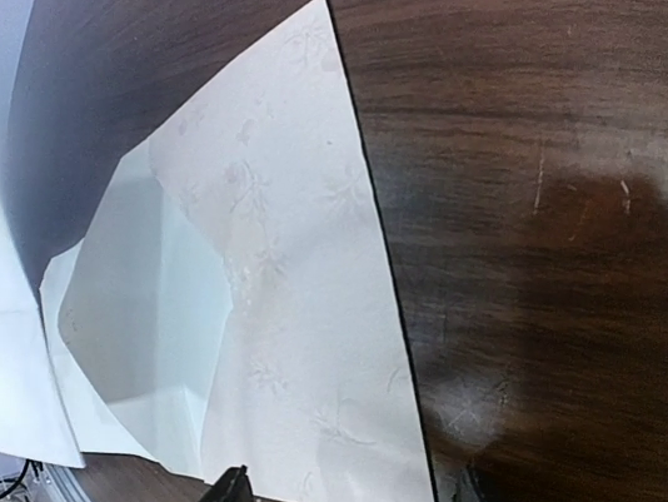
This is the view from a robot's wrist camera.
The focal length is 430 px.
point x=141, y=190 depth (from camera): 189 mm
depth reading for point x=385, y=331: 108 mm
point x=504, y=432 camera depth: 88 mm
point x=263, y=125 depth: 136 mm
